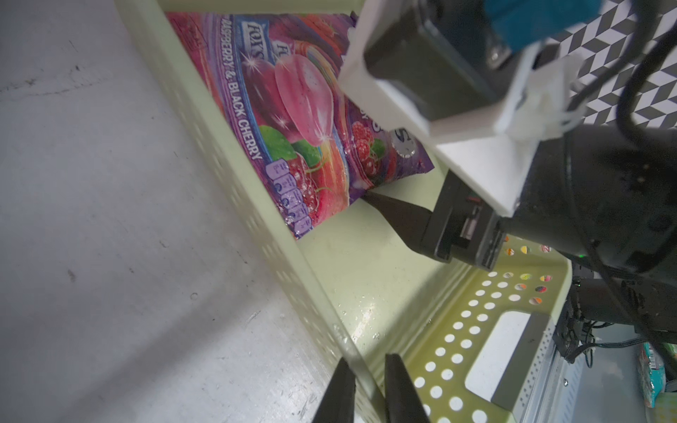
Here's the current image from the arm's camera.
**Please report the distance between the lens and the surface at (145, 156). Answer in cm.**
12.8

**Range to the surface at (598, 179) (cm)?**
9.4

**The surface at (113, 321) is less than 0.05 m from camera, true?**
no

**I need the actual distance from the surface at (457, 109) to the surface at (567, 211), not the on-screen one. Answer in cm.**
7.3

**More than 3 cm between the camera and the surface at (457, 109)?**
yes

